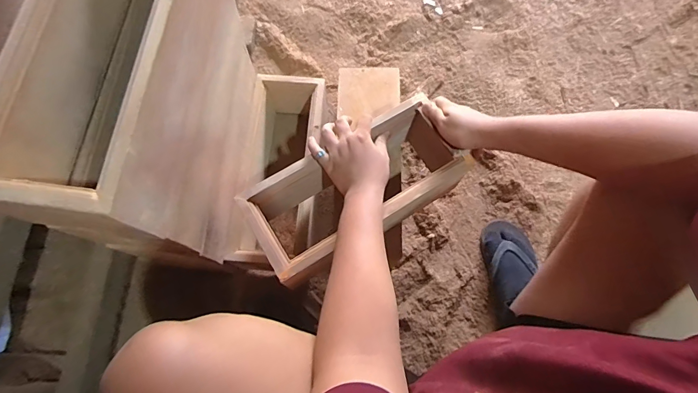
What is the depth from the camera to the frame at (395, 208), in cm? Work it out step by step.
Edge pixels: (272, 267), (467, 150)
Real size across the line of sight ≈ 37.7 cm
Size in pixels = √((467 - 272)² + (267 - 150)²) = 227 px
Focal length ≈ 380 px
Distance from the camera = focal length × real size / size in pixels = 380 × 37.7 / 227 = 63.1 cm
